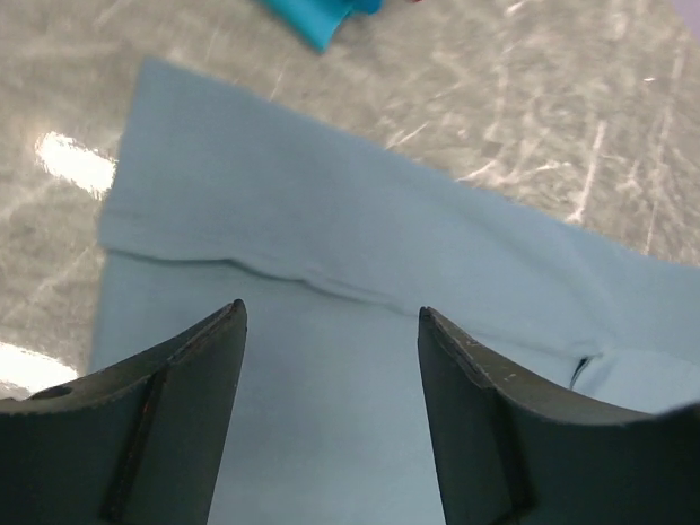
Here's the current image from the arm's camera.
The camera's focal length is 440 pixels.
Which is farther out, the point at column 604, row 145 or the point at column 19, row 168?
The point at column 604, row 145
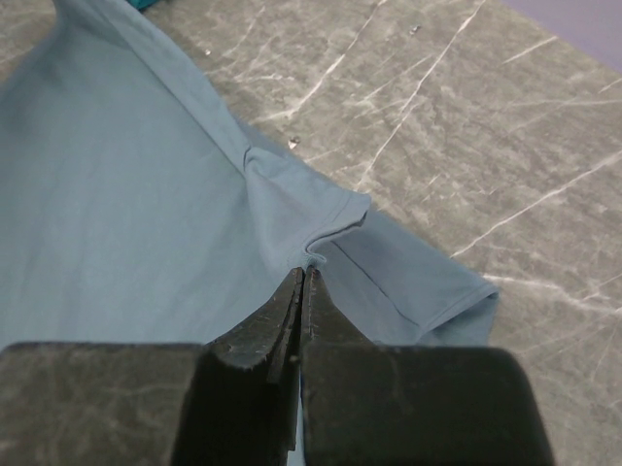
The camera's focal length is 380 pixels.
Which is farther out, the point at column 145, row 78 or the point at column 468, row 322?
The point at column 145, row 78
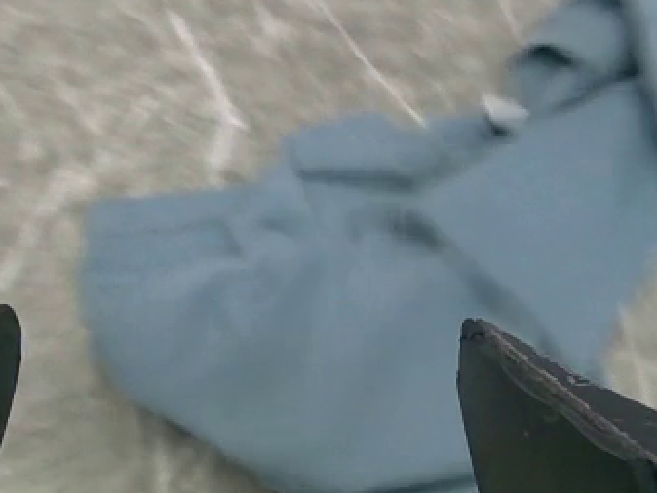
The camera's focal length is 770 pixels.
Which is farther out, the point at column 474, row 92 or the point at column 513, row 398?
The point at column 474, row 92
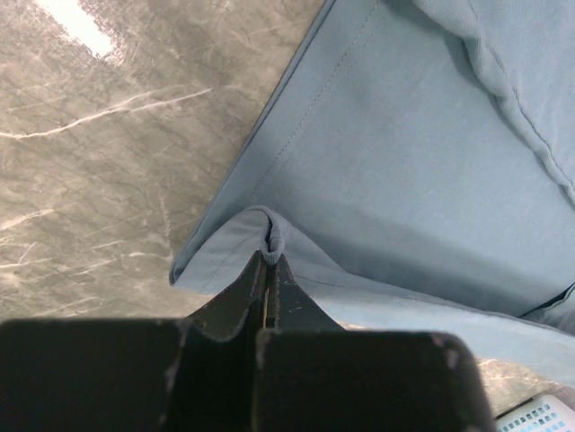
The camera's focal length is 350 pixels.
Which is farther out, the point at column 154, row 92 or the point at column 302, row 304?
The point at column 154, row 92
